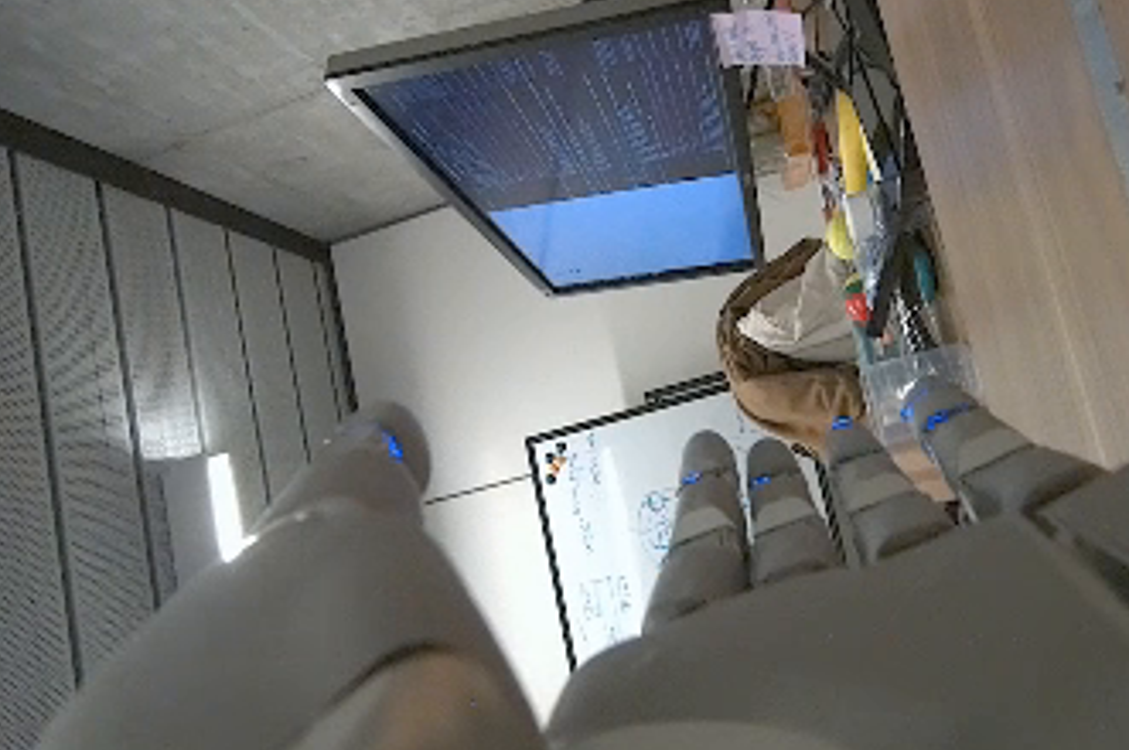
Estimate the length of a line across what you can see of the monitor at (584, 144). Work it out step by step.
Real span ~ 35.9 cm
Edges: (419, 168), (744, 122)
Apparent span = sqrt((744 - 419)**2 + (168 - 122)**2) = 328 px
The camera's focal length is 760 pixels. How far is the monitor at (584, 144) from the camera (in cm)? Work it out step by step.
Depth = focal length * real span / apparent span = 760 * 35.9 / 328 = 83.2 cm
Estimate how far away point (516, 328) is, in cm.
243.1
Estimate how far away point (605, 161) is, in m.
0.862
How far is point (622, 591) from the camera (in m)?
2.033
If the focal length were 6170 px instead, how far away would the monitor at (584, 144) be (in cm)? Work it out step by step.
Depth = focal length * real span / apparent span = 6170 * 35.9 / 328 = 675.3 cm
